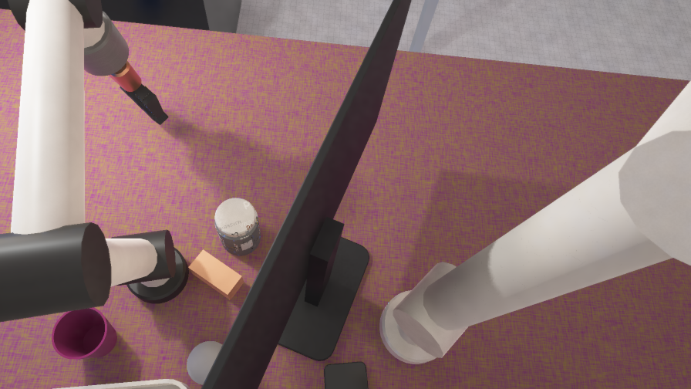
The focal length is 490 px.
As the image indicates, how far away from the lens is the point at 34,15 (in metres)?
0.54

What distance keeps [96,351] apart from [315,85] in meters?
0.65

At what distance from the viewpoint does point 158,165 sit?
940mm

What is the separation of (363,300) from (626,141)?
0.70 meters

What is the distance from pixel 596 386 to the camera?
850mm

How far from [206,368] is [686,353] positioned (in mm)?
851

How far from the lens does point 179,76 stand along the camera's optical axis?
1030mm

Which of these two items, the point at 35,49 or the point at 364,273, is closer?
the point at 35,49

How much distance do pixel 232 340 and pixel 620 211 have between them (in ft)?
0.89

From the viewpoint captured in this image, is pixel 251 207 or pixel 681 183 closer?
pixel 681 183

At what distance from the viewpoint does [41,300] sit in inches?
15.67

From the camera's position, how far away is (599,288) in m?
0.93

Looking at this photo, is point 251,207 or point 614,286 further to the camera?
point 614,286

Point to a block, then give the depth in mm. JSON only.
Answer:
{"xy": [216, 274], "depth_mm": 822}

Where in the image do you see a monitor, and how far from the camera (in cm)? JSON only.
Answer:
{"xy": [313, 240], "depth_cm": 60.0}

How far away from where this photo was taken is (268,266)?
37.3 centimetres

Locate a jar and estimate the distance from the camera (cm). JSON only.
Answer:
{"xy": [237, 226], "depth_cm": 78.9}

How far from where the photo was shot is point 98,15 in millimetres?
620

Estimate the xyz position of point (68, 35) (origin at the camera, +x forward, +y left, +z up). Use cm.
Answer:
(54.2, 30.9, 17.7)

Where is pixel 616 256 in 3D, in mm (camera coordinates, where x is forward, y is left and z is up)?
(319, -178, -41)

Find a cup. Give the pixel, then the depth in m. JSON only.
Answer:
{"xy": [83, 335], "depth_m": 0.793}
